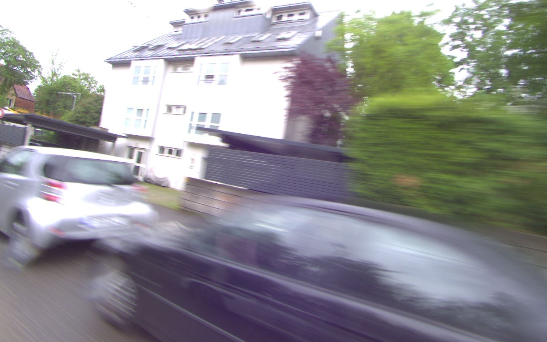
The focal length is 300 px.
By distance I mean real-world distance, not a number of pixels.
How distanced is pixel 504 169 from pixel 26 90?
62951 millimetres

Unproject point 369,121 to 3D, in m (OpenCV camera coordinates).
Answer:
(1.97, -0.98, 6.06)

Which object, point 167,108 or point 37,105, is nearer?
point 167,108

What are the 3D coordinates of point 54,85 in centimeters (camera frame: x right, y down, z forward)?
(-3953, -1486, 5445)

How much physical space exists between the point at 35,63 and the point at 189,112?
43.1 metres

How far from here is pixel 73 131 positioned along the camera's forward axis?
1879cm

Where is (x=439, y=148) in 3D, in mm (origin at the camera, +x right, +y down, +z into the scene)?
(2979, -390, 5295)

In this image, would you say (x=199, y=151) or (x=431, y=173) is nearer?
(x=431, y=173)

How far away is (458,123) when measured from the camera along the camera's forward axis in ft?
17.1

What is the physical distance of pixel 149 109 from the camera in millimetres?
20153

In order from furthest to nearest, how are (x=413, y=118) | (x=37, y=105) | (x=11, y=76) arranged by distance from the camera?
(x=37, y=105) > (x=11, y=76) > (x=413, y=118)

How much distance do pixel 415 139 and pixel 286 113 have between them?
30.7ft

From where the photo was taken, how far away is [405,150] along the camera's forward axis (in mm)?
5615

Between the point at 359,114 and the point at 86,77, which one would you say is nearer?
the point at 359,114

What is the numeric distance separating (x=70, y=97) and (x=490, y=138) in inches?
2606

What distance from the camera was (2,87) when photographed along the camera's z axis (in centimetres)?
4603

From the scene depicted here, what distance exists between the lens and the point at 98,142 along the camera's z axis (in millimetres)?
22490

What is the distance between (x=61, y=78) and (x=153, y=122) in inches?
1850

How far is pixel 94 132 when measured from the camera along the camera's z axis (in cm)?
1995

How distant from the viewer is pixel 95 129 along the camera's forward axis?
901 inches

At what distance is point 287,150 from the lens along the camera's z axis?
926 cm

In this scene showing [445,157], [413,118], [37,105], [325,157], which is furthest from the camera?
[37,105]

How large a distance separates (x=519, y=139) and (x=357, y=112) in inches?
107
